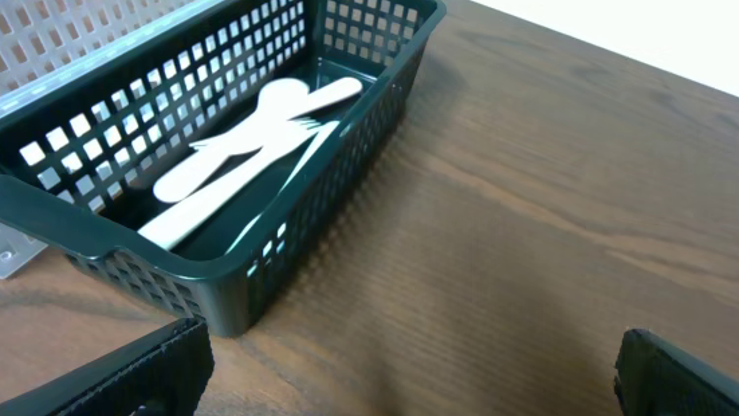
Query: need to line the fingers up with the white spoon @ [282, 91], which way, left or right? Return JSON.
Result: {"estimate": "left"}
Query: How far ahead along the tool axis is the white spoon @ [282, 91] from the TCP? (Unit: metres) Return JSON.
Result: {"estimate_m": 0.284}
